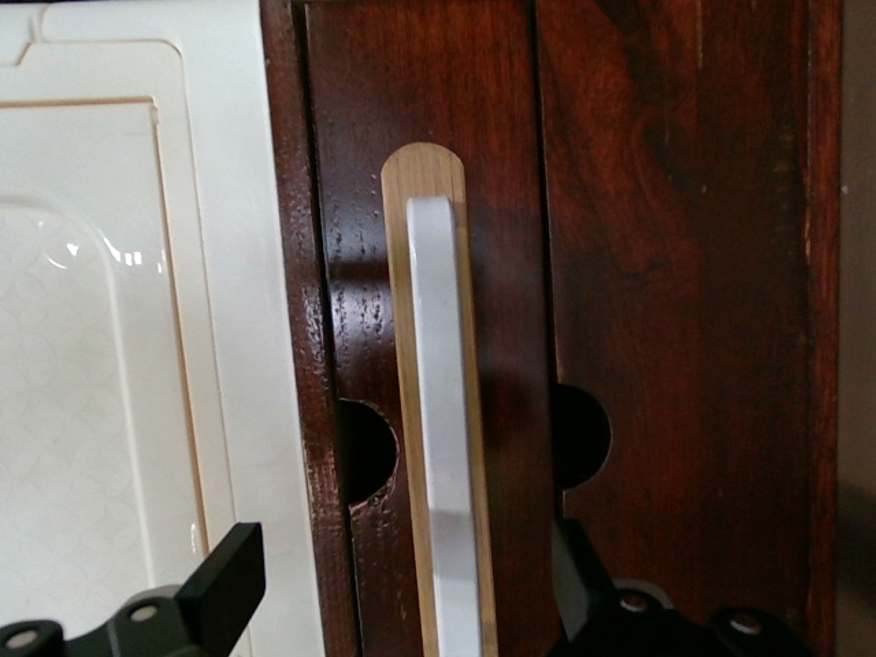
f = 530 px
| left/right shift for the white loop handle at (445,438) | 1.3 centimetres right |
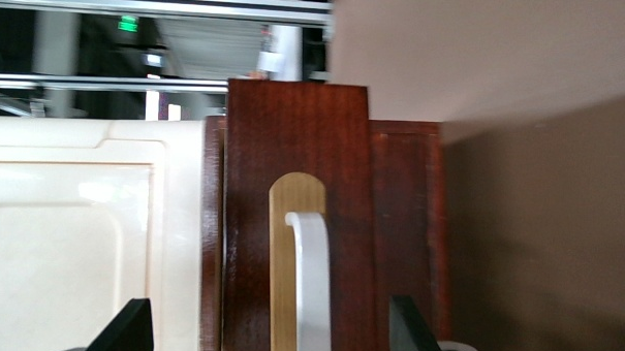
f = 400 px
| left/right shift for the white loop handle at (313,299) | 1.8 centimetres right |
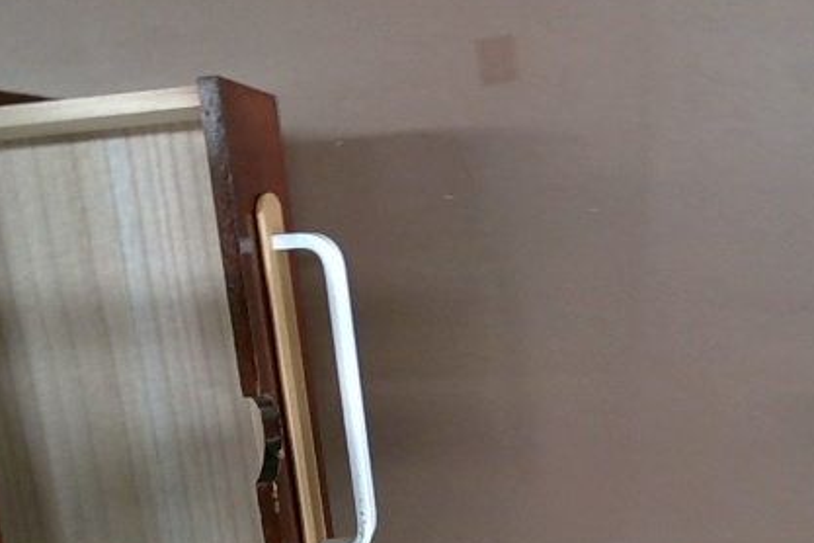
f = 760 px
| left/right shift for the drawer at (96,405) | 19.0 centimetres left |
